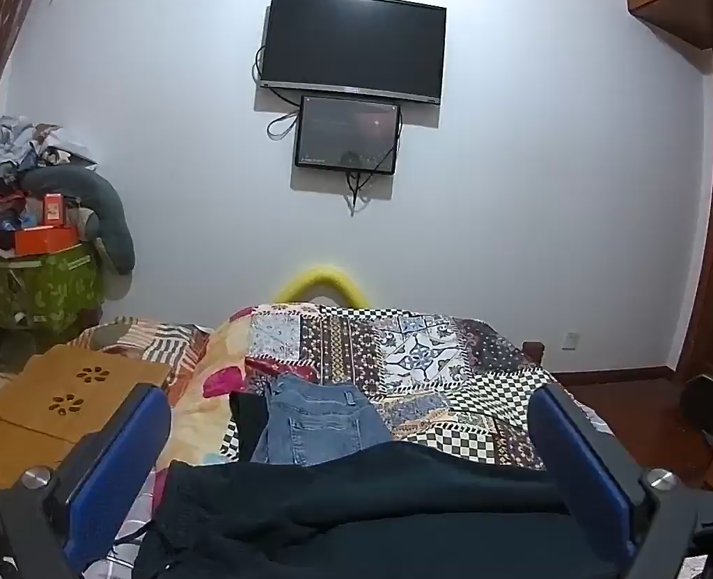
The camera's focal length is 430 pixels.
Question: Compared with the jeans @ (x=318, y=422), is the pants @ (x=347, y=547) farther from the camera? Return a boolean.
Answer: false

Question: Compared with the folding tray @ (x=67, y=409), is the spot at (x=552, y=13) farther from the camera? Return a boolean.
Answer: true

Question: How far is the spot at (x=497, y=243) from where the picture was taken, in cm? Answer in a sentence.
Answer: The range from the camera to the spot at (x=497, y=243) is 183.8 cm.

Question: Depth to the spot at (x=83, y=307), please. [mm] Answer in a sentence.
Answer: The spot at (x=83, y=307) appears at a camera distance of 1496 mm.

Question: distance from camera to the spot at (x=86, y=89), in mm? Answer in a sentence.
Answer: The camera sees the spot at (x=86, y=89) at a depth of 1489 mm.

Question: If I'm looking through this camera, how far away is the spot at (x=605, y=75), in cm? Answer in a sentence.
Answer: The estimated depth of the spot at (x=605, y=75) from the camera is 166.1 cm.

